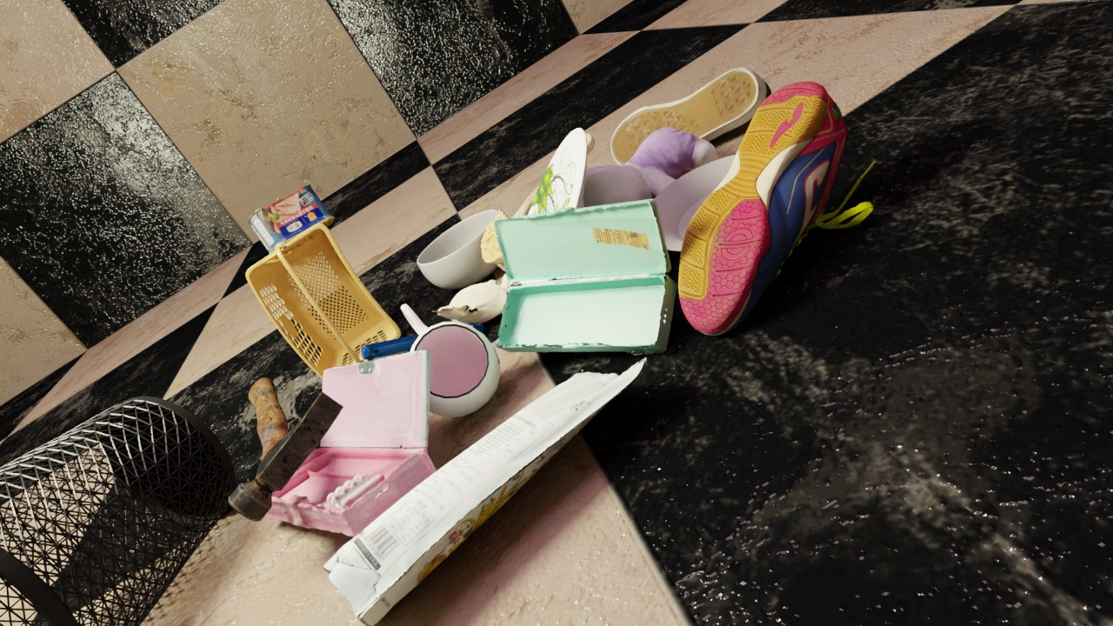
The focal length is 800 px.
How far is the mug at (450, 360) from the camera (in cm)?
77.0
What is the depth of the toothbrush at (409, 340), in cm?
85.5
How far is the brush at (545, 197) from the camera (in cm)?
107.6
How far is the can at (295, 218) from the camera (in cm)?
107.8
